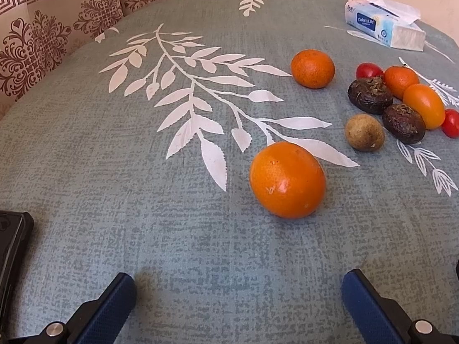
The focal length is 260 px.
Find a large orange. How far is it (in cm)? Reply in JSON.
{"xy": [287, 180], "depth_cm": 11.2}
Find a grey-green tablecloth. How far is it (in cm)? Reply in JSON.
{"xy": [117, 185], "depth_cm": 14.5}
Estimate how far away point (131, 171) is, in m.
0.153
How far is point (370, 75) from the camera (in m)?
0.198
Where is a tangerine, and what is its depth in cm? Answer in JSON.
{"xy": [312, 68], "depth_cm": 18.8}
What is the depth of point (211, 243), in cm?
12.2
